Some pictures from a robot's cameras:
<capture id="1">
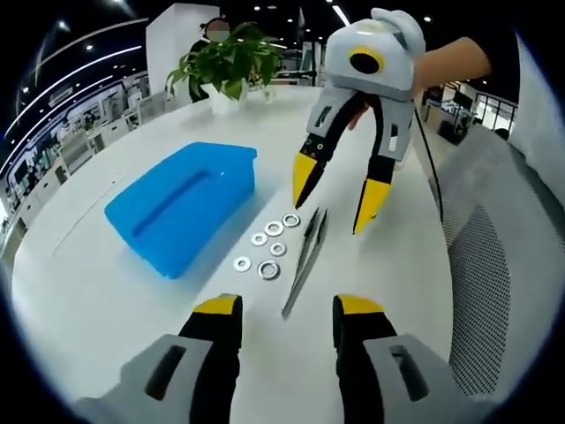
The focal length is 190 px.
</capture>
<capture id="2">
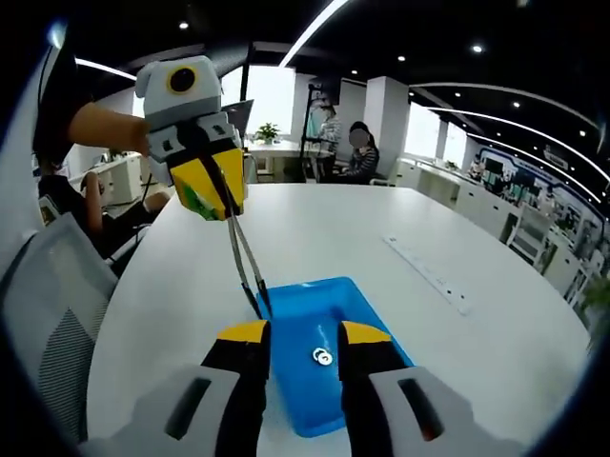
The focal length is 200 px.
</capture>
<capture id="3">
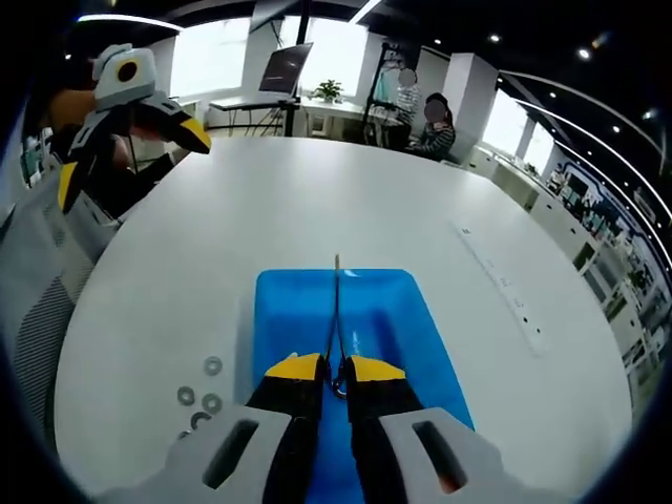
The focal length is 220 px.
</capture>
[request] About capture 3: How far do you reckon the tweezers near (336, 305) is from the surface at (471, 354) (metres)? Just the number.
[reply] 0.151
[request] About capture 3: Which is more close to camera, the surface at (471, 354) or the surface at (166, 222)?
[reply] surface at (471, 354)
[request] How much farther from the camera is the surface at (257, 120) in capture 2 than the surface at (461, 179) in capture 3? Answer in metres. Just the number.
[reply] 3.081
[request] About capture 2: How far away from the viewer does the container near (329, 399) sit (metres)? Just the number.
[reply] 0.150
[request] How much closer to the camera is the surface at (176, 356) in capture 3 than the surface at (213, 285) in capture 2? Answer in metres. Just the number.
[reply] 0.149
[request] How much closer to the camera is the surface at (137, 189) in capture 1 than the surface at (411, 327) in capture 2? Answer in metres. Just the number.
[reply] 0.064
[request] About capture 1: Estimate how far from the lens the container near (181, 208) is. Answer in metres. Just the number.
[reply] 0.209
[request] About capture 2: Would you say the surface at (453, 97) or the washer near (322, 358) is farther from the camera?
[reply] surface at (453, 97)
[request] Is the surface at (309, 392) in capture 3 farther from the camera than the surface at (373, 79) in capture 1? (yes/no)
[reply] no
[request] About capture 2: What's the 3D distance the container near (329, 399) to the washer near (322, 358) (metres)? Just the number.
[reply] 0.051
